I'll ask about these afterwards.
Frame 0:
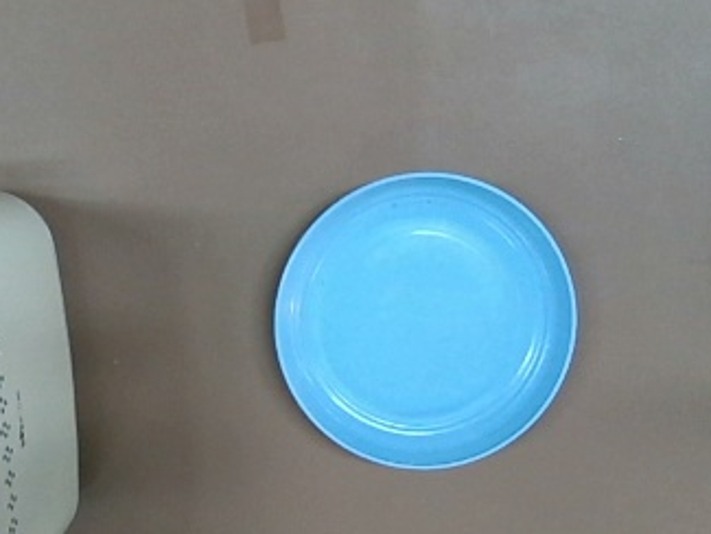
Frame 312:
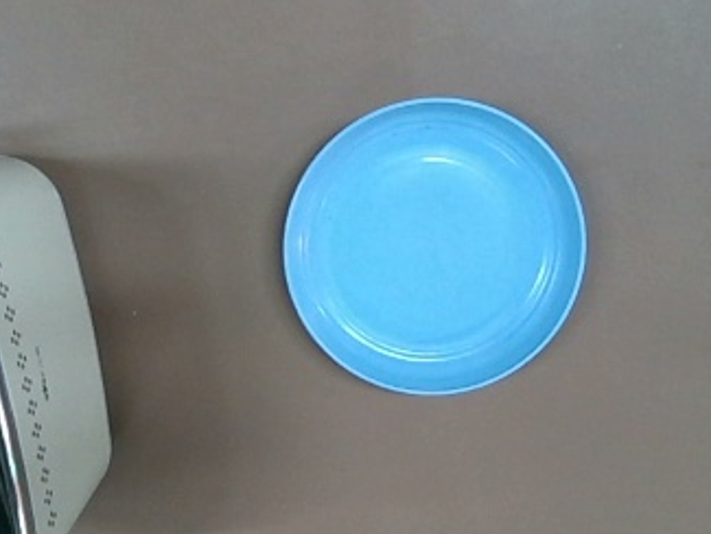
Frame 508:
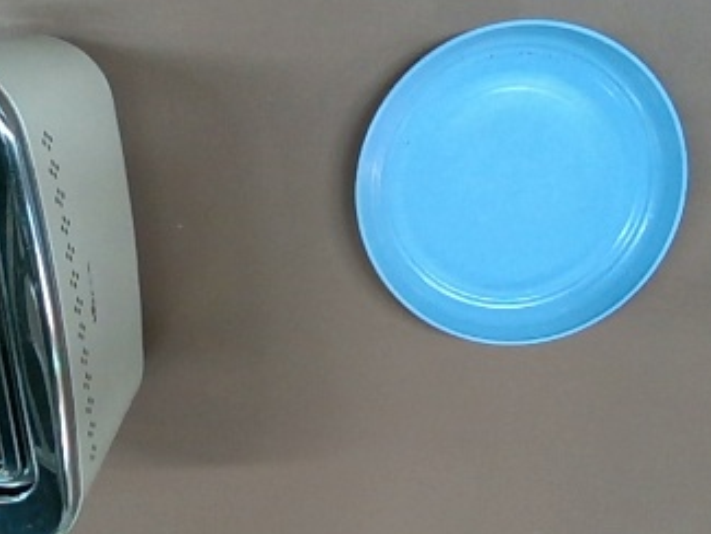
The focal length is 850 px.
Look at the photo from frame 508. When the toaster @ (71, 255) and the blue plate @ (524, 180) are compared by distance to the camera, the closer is the toaster.
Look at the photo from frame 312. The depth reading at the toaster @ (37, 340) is 482 millimeters.
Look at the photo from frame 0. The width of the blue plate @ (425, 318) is 201 millimeters.
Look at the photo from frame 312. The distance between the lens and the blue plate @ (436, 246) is 577 millimeters.
